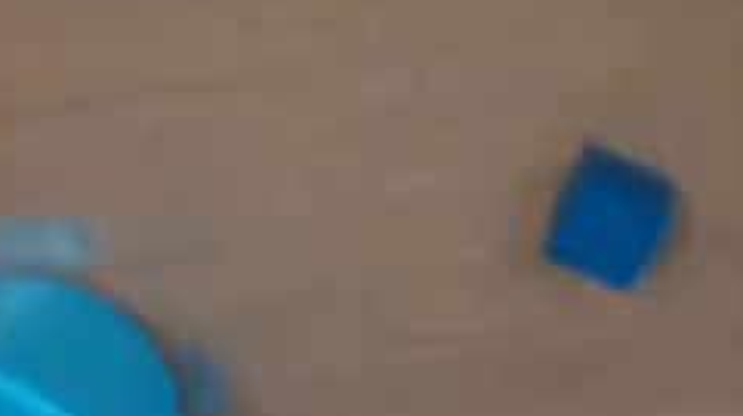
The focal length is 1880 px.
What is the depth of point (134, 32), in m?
0.497
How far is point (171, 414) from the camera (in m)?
0.519
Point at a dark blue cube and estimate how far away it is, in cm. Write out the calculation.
Location: (615, 201)
Endpoints: (559, 195), (660, 242)
Size in pixels = sqrt((660 - 559)^2 + (242 - 195)^2) = 111 px
True size ≈ 2.8 cm
Depth = focal length * true size / size in pixels = 1880 * 2.8 / 111 = 47.4 cm
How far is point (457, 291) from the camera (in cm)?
51.3
